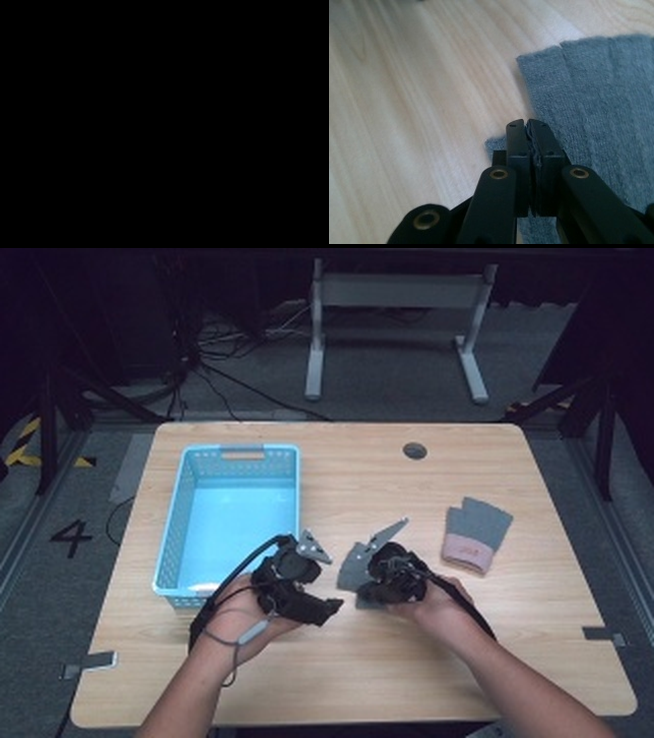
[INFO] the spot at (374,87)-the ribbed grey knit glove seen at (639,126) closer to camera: The ribbed grey knit glove seen at (639,126)
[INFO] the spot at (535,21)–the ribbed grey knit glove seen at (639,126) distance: 0.08 m
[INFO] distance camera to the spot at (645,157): 0.10 m
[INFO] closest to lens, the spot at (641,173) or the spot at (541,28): The spot at (641,173)
